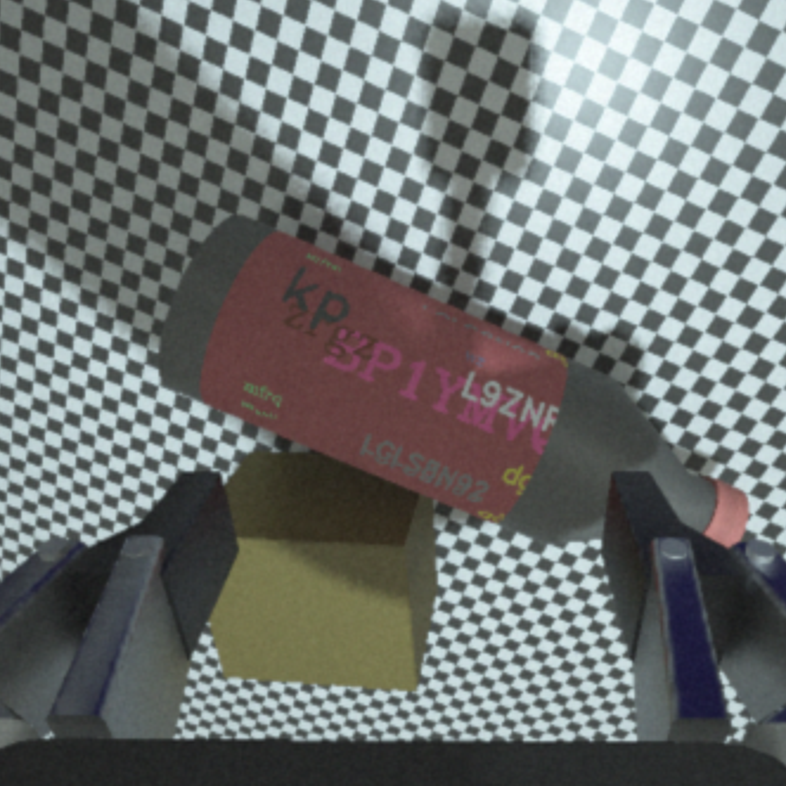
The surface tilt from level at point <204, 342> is 7 degrees.
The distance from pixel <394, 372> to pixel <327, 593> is 101 millimeters.
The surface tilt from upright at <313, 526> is 0 degrees.
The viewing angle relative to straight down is 29 degrees.
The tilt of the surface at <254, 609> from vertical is 90 degrees.
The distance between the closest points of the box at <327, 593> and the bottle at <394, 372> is 11 millimeters.
